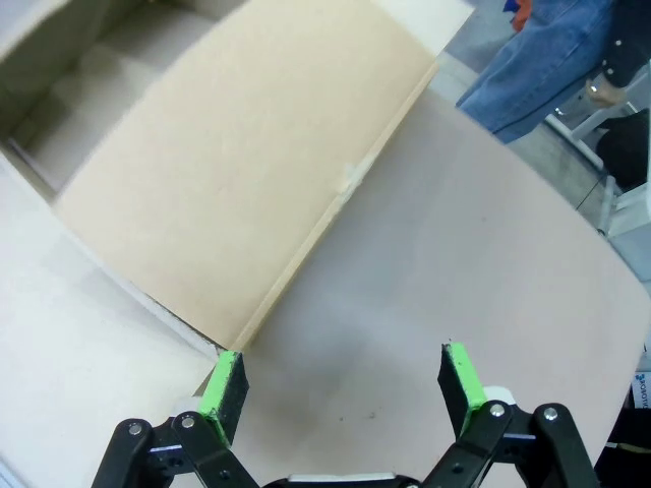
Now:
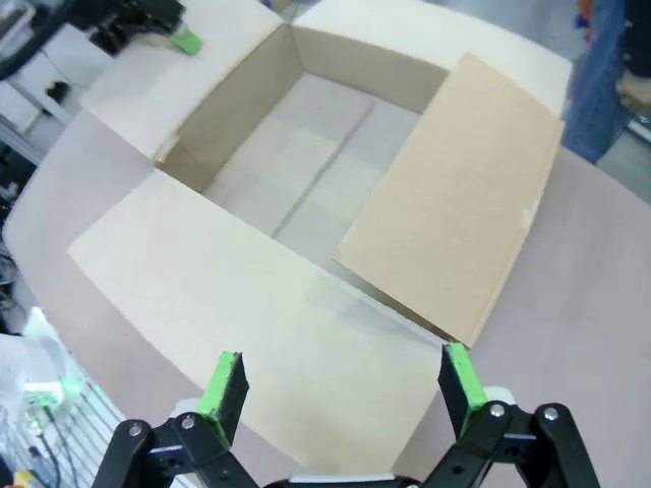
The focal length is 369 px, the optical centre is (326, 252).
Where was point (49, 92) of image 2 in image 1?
out of view
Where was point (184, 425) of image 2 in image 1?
on the gripper
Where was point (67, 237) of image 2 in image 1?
out of view
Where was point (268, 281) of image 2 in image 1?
[10, 236]
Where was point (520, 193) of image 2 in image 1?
[344, 138]
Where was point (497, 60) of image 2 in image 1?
out of view
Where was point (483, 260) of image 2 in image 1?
[264, 228]
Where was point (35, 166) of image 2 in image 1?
out of view
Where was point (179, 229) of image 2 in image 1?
out of view
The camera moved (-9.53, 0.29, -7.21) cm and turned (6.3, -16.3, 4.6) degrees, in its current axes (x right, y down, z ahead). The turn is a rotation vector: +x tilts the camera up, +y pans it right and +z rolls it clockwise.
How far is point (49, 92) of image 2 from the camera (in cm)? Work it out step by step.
Match in image 1: out of view, so can't triangulate
Estimated depth: about 185.4 cm
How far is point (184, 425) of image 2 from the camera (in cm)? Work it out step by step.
Match in image 1: it moves with the camera, so can't triangulate
Estimated depth: about 9.1 cm
